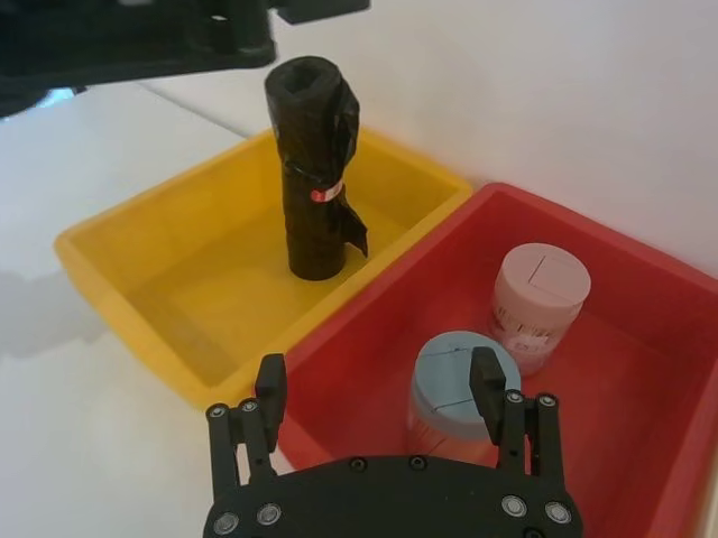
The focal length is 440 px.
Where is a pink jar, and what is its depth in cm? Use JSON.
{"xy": [542, 288], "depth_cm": 24.2}
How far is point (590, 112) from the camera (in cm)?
27.2
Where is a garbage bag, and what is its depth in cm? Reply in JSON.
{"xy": [312, 103], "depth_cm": 23.5}
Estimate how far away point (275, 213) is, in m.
0.404
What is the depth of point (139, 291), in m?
0.342
